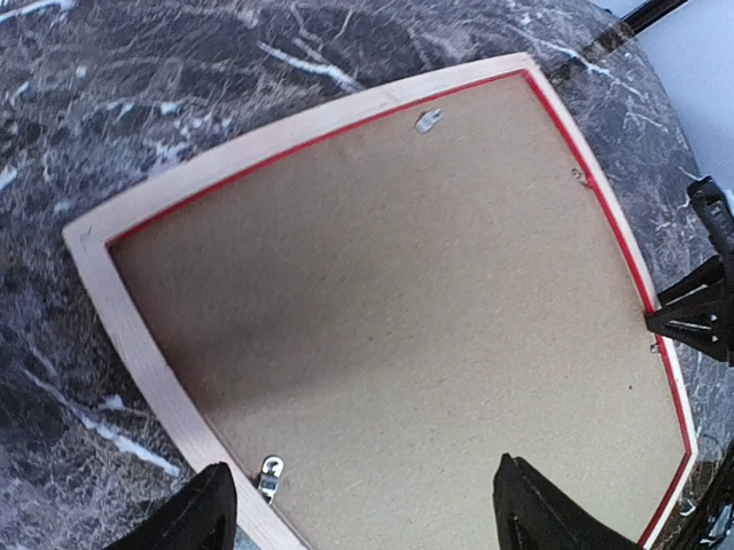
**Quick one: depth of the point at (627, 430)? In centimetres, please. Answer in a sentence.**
From the viewpoint of this photo, the point at (627, 430) is 24.3 centimetres away.

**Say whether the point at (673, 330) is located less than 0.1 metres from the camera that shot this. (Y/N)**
N

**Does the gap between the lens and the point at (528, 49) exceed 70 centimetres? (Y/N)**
N

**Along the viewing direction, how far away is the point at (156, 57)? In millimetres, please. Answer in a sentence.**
Measured from the camera, the point at (156, 57) is 176 millimetres away.

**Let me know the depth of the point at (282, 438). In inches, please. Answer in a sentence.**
The distance between the lens and the point at (282, 438) is 6.3 inches.

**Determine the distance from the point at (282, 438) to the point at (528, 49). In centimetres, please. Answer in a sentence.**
The segment joining the point at (282, 438) and the point at (528, 49) has a length of 36.8 centimetres.

